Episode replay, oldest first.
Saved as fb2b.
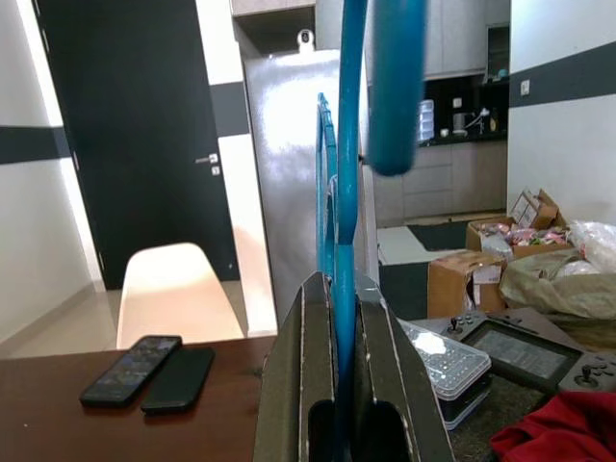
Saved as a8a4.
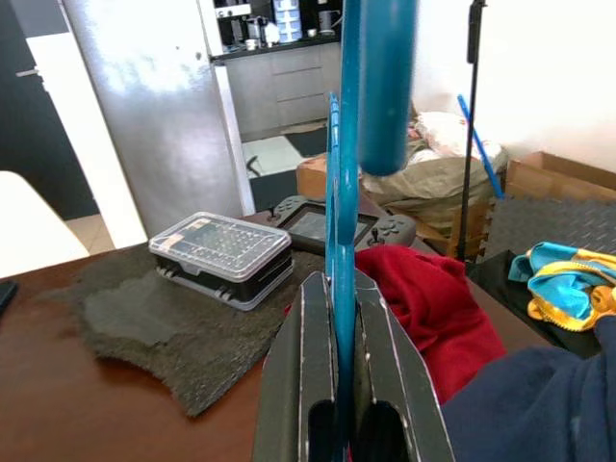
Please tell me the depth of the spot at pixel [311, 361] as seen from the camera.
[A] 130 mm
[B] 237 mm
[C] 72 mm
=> [C] 72 mm
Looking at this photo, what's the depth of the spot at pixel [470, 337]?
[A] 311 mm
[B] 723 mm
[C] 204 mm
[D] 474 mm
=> [A] 311 mm
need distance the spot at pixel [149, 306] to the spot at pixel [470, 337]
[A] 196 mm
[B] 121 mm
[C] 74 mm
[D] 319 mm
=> [D] 319 mm
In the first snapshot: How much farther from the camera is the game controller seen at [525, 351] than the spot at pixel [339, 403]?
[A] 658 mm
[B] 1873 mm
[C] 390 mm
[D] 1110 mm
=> [C] 390 mm
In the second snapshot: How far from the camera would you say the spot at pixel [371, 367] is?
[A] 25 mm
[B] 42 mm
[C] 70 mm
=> [C] 70 mm
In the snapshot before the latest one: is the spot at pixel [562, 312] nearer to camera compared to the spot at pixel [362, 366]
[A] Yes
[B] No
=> [B] No
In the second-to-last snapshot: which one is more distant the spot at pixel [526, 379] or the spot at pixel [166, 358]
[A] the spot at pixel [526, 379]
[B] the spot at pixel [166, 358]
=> [B] the spot at pixel [166, 358]
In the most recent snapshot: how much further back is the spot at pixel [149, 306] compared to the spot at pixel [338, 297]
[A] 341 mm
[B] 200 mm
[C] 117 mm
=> [A] 341 mm
